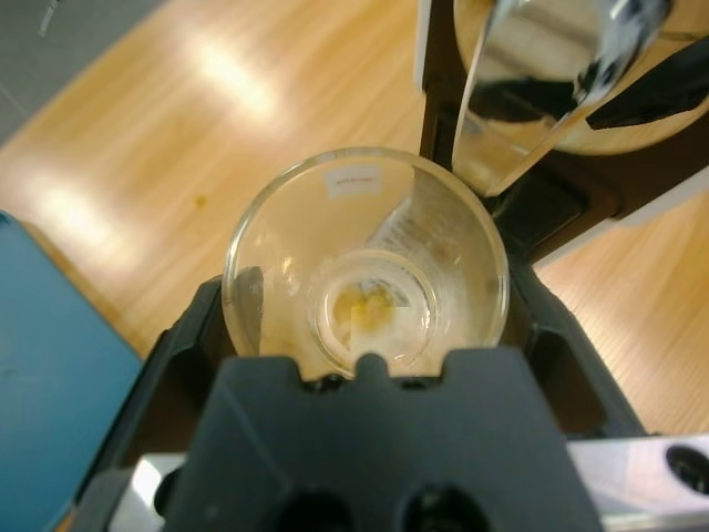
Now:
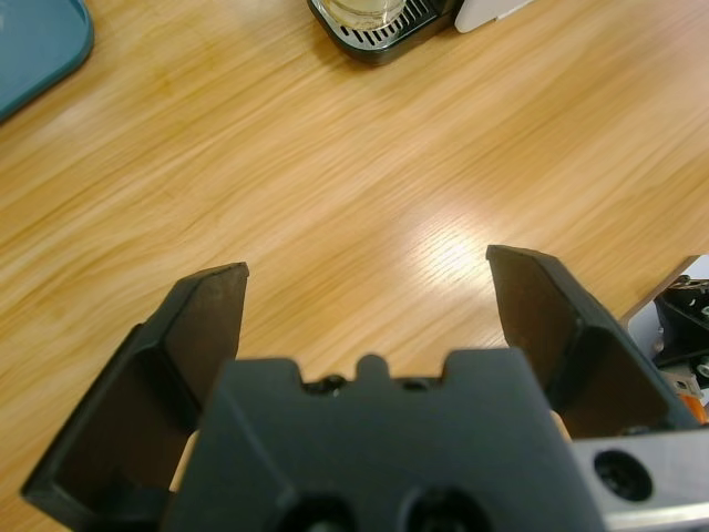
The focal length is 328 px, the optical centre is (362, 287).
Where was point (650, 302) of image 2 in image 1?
out of view
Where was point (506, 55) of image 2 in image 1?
[602, 267]
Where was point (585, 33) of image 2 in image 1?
[687, 204]
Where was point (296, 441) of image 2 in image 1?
on the gripper
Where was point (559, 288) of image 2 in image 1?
on the gripper
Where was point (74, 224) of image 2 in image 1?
out of view
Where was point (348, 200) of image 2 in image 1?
hidden
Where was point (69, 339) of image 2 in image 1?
out of view
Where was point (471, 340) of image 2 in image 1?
out of view
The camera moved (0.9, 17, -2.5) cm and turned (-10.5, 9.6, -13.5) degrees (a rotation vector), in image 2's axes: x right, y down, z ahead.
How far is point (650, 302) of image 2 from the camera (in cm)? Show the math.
Match in image 1: out of view, so can't triangulate
Depth by eye: about 27.6 cm
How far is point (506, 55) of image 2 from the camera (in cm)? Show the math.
Match in image 1: (602, 267)
Lens distortion: small
Corrected for the turn = (602, 267) rotated by (10.5, -9.6, 13.5) degrees = (534, 257)
Disparity in y = 257 - 55 = 202 px
Pixels from centre = 257 - 287 = -30 px
Depth = (focal length * move down - pixels from centre * move ahead) / disparity = (328 * 17 - (-30) * (-2.5)) / 202 = (5576 - 75) / 202 = 5501 / 202 = 27.2 cm
